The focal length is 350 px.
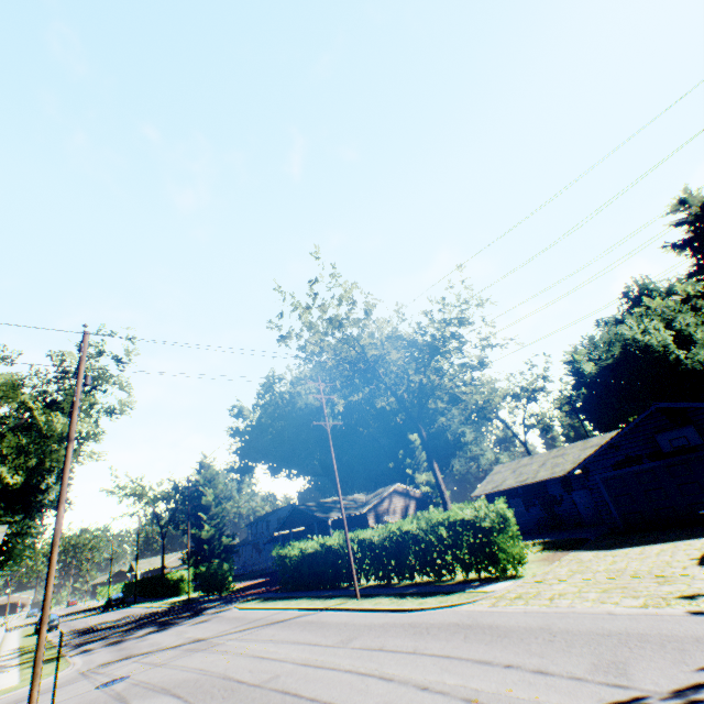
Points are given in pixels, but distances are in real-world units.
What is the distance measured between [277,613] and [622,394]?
162 ft

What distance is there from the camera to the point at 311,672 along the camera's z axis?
950 centimetres

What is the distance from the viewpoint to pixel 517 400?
52719mm

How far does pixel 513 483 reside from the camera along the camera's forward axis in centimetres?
2830

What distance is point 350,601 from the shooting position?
56.1 feet

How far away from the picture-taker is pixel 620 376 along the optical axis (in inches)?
1877

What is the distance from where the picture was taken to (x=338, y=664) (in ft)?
31.5

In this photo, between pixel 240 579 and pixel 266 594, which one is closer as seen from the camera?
pixel 266 594

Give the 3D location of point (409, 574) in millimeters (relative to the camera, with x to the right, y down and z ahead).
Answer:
(2940, 11341, 17922)

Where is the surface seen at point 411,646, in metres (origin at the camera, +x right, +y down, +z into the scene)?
(1.65, 8.10, 9.69)

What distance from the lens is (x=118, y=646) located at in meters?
20.1

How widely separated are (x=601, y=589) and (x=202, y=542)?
54.5 m

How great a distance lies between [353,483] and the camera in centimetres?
6594

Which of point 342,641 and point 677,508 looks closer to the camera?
point 342,641

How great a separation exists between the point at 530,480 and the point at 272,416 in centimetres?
4963

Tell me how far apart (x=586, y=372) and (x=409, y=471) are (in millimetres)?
31592

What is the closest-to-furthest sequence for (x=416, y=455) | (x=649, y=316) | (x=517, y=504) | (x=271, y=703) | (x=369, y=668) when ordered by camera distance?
(x=271, y=703)
(x=369, y=668)
(x=517, y=504)
(x=649, y=316)
(x=416, y=455)

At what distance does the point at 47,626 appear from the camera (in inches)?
386

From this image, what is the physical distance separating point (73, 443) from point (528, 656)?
14445mm

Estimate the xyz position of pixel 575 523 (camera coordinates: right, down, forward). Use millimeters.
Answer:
(16097, 12300, 25312)

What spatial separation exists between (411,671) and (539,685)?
300cm

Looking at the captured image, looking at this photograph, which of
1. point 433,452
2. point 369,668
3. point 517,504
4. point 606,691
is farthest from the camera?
point 433,452

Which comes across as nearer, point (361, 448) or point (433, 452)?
point (361, 448)
